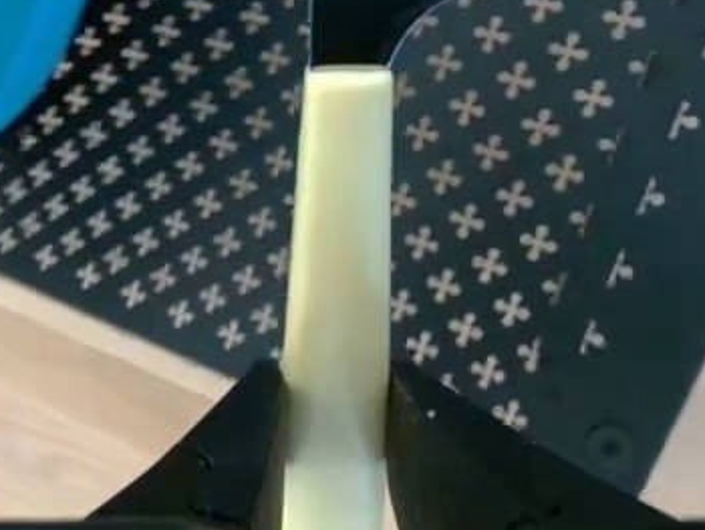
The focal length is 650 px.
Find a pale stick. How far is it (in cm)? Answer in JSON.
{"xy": [337, 315], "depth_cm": 9.8}
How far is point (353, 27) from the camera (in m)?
0.103
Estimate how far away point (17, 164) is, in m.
0.197
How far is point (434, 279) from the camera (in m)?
0.153
